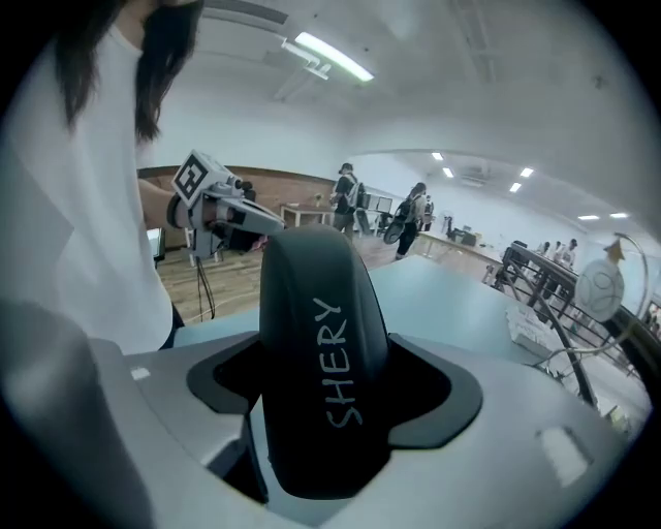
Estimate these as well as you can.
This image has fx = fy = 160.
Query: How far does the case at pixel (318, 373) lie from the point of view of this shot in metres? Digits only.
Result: 0.07
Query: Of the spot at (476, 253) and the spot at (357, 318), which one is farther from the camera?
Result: spot at (476, 253)
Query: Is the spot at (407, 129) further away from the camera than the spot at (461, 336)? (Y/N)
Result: Y
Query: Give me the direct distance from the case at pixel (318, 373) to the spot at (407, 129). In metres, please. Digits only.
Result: 3.37
